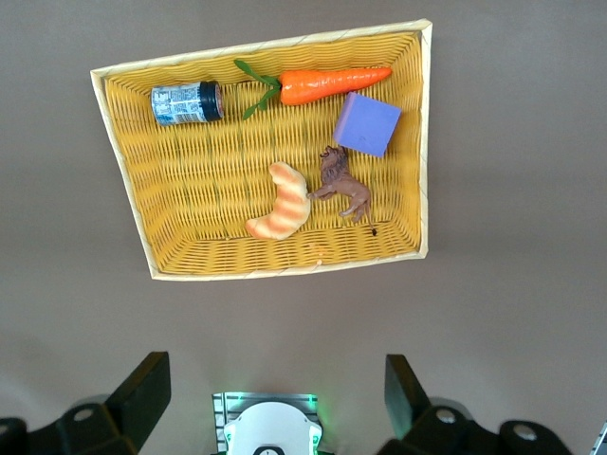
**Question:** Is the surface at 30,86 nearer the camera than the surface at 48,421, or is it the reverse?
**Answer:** The surface at 30,86.

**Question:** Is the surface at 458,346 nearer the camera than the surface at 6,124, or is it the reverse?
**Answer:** The surface at 6,124.

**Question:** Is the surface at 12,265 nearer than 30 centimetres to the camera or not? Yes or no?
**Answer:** No.

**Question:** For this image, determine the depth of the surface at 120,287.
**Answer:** 59.4 centimetres.

